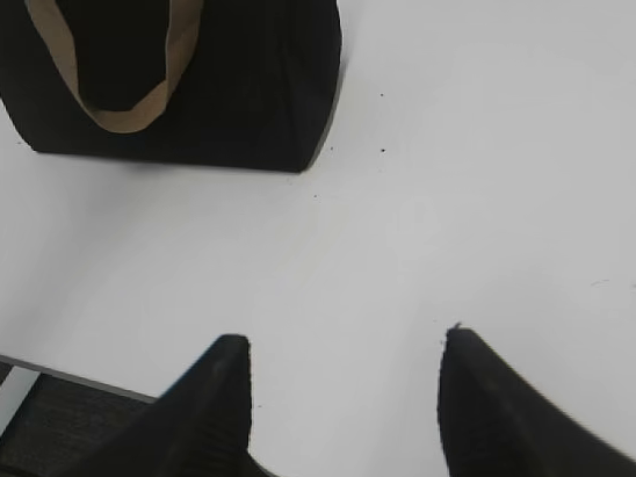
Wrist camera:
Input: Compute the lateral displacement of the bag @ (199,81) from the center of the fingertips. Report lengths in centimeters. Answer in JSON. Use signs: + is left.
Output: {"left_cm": 10}
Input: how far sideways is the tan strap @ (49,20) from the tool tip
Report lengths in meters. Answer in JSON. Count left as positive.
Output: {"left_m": 0.21}
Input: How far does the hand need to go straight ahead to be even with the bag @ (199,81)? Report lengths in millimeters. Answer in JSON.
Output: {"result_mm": 344}
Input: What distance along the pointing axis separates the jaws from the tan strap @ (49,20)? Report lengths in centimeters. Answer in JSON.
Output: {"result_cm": 36}
